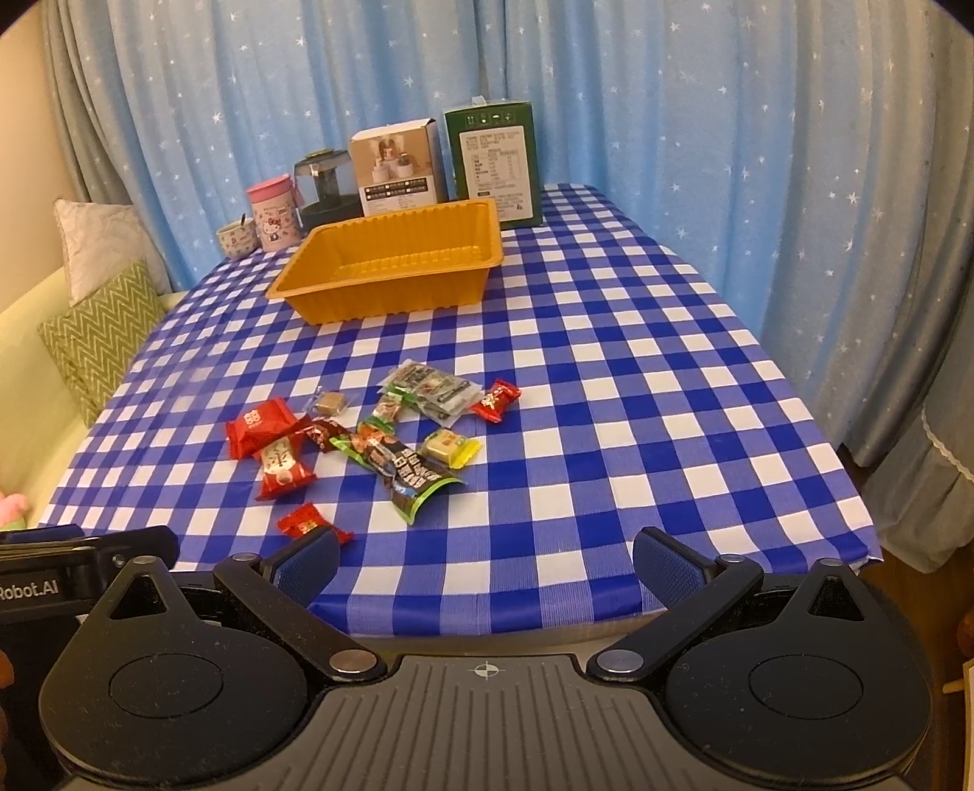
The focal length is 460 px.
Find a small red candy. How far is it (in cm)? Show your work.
Pixel: (502, 393)
Opposite edges: (483, 417), (508, 383)
Span in the image = √((508 - 483)² + (417 - 383)²) = 42 px
Physical span ≈ 3.4 cm
Depth = focal length × physical span / span in the image = 460 × 3.4 / 42 = 37.2 cm
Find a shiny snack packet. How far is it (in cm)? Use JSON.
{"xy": [268, 421], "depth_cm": 36.9}
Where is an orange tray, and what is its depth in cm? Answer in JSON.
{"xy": [377, 254], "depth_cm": 62.0}
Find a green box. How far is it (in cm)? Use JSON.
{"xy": [492, 135], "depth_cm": 56.5}
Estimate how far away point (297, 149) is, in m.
0.924
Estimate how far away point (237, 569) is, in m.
0.078
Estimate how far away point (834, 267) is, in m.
0.784
